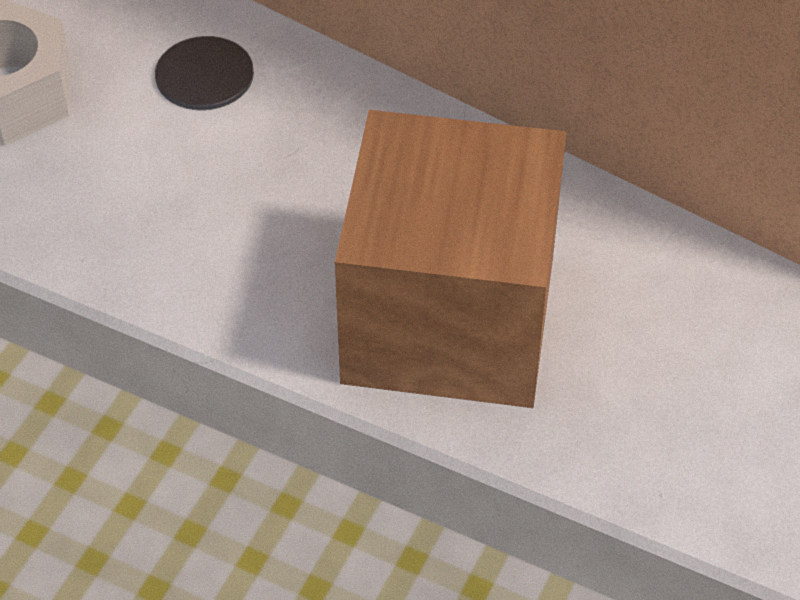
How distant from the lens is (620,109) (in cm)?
44.2

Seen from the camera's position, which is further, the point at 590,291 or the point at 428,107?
the point at 428,107

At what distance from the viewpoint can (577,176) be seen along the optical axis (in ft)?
1.51

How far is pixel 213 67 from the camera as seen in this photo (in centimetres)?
48.0

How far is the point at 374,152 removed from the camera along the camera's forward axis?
0.40 metres

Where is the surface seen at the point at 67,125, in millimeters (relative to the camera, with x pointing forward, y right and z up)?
(470, -86, 45)

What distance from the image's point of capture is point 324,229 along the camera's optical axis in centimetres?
44.9

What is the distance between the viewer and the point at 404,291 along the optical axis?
38.9cm

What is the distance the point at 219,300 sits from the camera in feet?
1.43

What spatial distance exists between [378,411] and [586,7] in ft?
0.35

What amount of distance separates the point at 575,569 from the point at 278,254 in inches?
4.12

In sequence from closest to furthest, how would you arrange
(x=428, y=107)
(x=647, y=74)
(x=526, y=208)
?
(x=526, y=208)
(x=647, y=74)
(x=428, y=107)

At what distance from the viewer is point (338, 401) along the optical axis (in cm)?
41.7

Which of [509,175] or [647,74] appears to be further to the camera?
[647,74]

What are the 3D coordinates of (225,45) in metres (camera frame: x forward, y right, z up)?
(0.485, -0.047, 0.068)

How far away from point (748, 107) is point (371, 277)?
98 mm

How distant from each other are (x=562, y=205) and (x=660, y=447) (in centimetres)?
7.4

